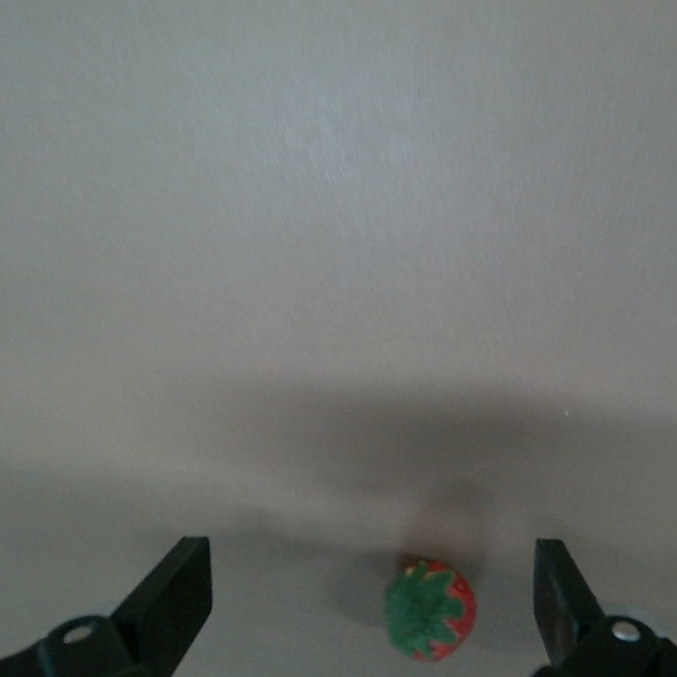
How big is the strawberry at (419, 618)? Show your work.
Physical size ≈ 3.1 cm
Edges: (393, 645), (461, 577)
Apparent size = sqrt((461 - 393)^2 + (645 - 577)^2) = 96 px
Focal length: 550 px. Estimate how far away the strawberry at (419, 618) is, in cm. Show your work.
Depth = focal length * physical size / apparent size = 550 * 3.1 / 96 = 17.8 cm
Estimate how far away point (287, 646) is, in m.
0.202
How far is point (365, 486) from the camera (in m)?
0.195
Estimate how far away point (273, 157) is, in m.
0.182
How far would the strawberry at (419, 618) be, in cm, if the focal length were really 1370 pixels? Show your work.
Depth = focal length * physical size / apparent size = 1370 * 3.1 / 96 = 44.2 cm
